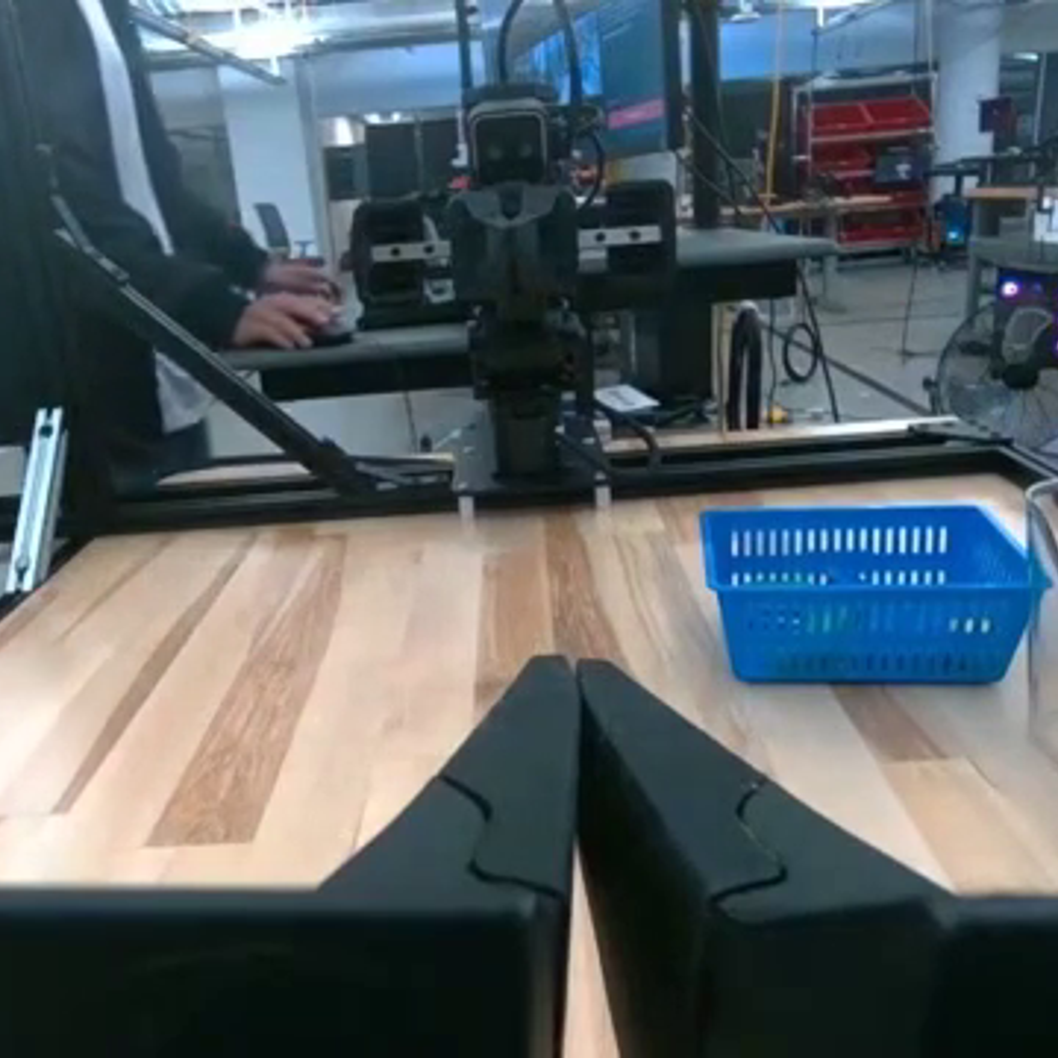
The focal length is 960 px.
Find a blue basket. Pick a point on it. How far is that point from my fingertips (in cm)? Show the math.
Where the fingertips would meet: pixel (575, 696), depth ≈ 10.9 cm
Blue basket: pixel (871, 592), depth ≈ 44.3 cm
Forward = object depth − fingertip depth = 44.3 − 10.9 = 33.4 cm
Right of the fingertips ≈ 17.1 cm
Down from the fingertips ≈ 0.8 cm
Distance = √(forward² + right² + down²) = √(33.4² + 17.1² + 0.8²) = 37.5 cm
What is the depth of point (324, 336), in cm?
119.3
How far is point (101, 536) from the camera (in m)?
0.782
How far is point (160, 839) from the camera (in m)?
0.396
